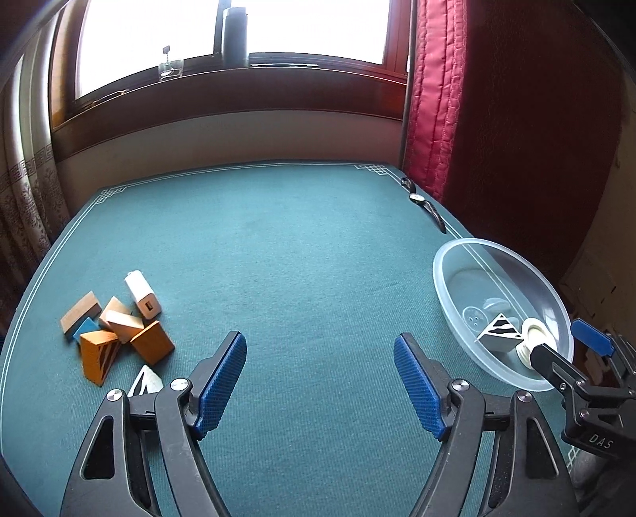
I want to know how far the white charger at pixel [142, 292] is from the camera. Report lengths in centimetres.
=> ~18.6 cm.
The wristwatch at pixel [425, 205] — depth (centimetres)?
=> ~41.0 cm.
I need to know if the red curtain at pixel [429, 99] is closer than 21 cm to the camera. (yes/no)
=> No.
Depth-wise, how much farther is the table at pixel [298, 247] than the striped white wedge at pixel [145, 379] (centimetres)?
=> ~16.9 cm.
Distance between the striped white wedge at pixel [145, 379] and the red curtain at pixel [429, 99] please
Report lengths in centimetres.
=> ~62.5 cm.
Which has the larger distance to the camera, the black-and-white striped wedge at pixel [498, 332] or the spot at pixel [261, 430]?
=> The black-and-white striped wedge at pixel [498, 332].
